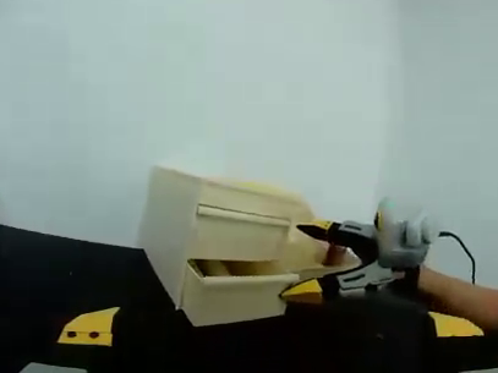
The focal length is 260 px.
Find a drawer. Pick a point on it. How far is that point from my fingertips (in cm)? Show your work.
Where the fingertips would meet: pixel (264, 299), depth ≈ 12.4 cm
Drawer: pixel (228, 235), depth ≈ 28.1 cm
Ahead = object depth - fingertip depth = 28.1 - 12.4 = 15.7 cm
Right of the fingertips ≈ -4.3 cm
Down from the fingertips ≈ -1.1 cm
Straight-line distance = √(ahead² + right² + down²) = √(15.7² + (-4.3)² + (-1.1)²) = 16.3 cm
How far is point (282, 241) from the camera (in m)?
0.333
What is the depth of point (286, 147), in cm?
58.2
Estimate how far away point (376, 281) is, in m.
0.274
